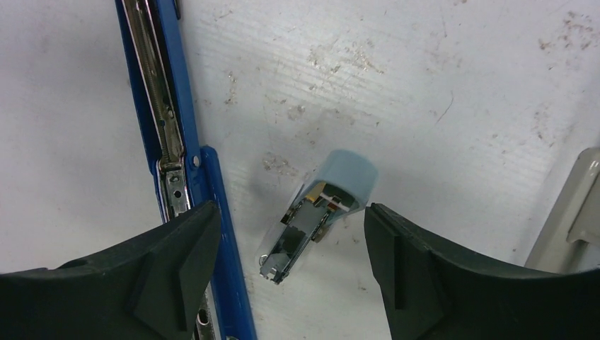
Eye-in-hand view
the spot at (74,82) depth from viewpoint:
7 in
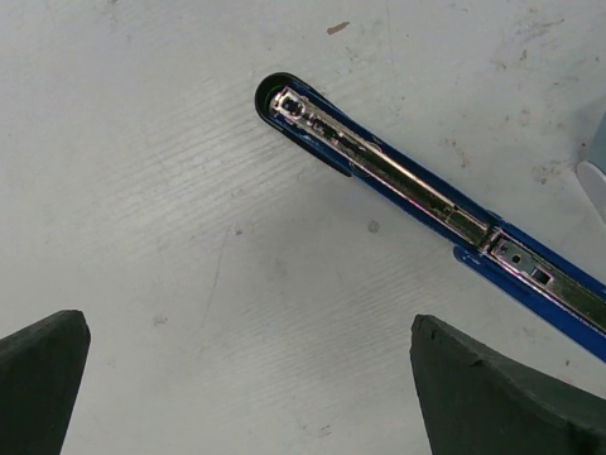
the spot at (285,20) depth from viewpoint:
12 in
